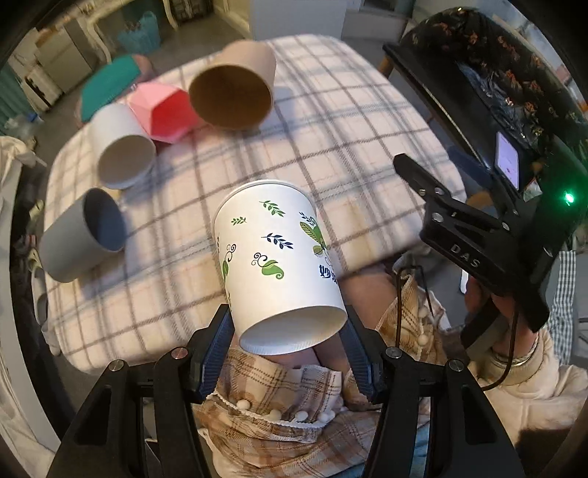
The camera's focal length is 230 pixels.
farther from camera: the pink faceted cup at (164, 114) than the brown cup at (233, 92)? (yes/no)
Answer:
no
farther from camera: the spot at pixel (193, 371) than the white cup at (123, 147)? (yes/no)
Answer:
no
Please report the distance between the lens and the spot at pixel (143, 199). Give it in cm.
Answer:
20.6 centimeters from the camera.
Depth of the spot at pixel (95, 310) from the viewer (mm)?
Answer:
About 182 millimeters from the camera.
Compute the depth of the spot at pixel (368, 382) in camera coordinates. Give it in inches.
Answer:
It's roughly 2.6 inches from the lens.
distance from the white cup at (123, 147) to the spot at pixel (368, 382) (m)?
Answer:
My estimate is 0.262 meters.
